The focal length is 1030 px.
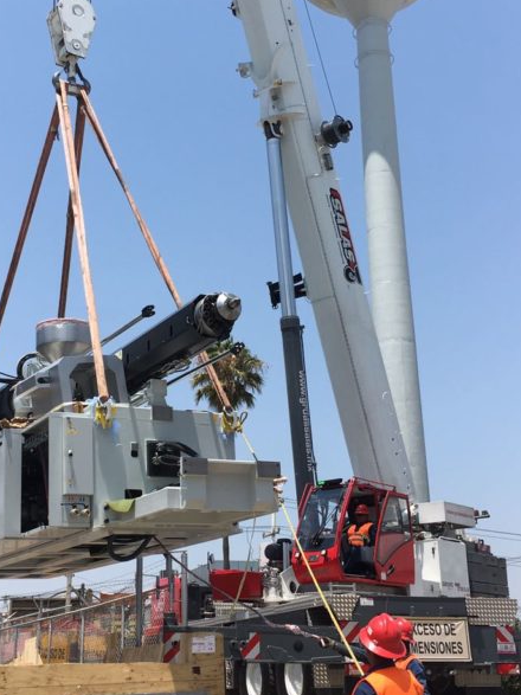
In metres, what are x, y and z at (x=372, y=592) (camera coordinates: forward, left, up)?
(14.15, -1.51, -3.33)

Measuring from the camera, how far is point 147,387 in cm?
947

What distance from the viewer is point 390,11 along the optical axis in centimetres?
2625

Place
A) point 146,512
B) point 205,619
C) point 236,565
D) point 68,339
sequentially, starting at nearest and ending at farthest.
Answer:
point 146,512
point 68,339
point 205,619
point 236,565

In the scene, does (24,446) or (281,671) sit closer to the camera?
(24,446)

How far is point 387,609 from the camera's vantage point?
13.5 meters

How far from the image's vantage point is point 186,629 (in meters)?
10.8

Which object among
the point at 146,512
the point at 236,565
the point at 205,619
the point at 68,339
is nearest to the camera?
the point at 146,512

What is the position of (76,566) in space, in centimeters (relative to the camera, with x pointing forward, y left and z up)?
(1066, 191, -227)

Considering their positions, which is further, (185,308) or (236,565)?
(236,565)

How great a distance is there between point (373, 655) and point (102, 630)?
9.38 m

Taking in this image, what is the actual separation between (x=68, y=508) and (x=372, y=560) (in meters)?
6.87

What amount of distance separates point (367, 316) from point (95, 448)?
8339mm

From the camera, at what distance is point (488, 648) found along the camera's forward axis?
45.9 feet

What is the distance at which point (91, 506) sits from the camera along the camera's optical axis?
8.29m

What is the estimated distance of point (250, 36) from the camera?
1631 centimetres

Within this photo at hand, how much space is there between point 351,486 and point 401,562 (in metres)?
1.46

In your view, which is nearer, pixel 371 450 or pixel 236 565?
pixel 371 450

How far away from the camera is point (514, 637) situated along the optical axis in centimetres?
1440

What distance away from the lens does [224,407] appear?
9699 millimetres

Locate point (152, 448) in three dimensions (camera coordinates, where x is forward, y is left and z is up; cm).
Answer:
(862, 91, -84)

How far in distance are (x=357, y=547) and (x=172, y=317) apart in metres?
6.21

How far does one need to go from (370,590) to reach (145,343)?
619 centimetres
